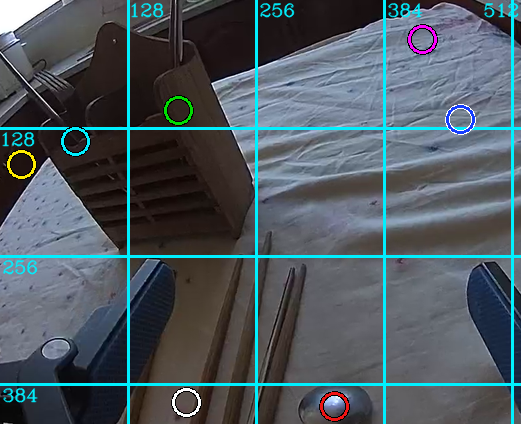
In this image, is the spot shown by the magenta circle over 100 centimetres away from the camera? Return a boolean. False
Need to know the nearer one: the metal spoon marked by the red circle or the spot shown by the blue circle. metal spoon marked by the red circle
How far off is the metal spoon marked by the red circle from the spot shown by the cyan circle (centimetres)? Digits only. 29.0
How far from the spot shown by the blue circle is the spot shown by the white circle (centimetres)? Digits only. 30.9
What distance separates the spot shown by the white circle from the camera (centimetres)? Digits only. 22.8
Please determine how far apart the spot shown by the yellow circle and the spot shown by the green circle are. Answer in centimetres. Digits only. 141.5
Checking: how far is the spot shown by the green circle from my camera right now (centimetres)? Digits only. 27.1
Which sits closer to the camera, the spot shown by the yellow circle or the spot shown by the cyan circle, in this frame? spot shown by the cyan circle
